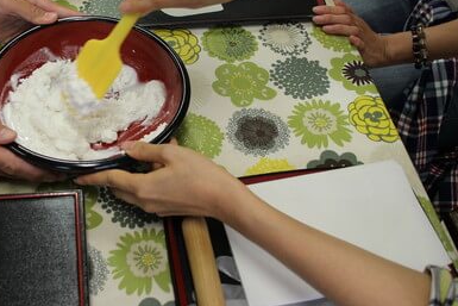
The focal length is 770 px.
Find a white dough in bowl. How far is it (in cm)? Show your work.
Pixel: (74, 126)
Opposite edges: (1, 114), (162, 106)
Span in pixels = √((162 - 1)² + (114 - 106)²) = 161 px
Actual span ≈ 18.9 cm
Depth = focal length · actual span / span in pixels = 770 · 18.9 / 161 = 90.4 cm
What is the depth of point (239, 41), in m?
1.032
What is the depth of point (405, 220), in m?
0.838
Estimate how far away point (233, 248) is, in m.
0.824
